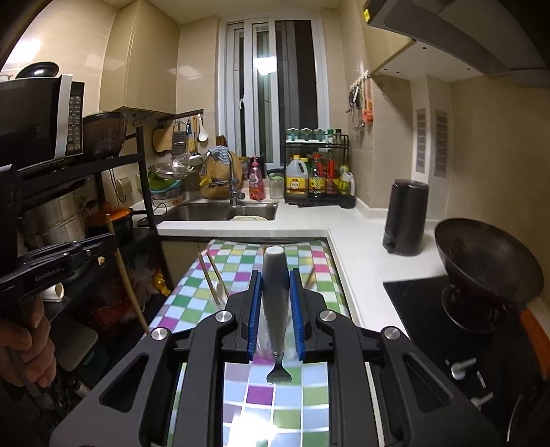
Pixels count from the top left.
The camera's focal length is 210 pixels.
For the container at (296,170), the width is 5.1in.
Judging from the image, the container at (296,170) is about 9.9in long.
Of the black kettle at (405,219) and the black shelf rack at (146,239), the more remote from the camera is the black shelf rack.
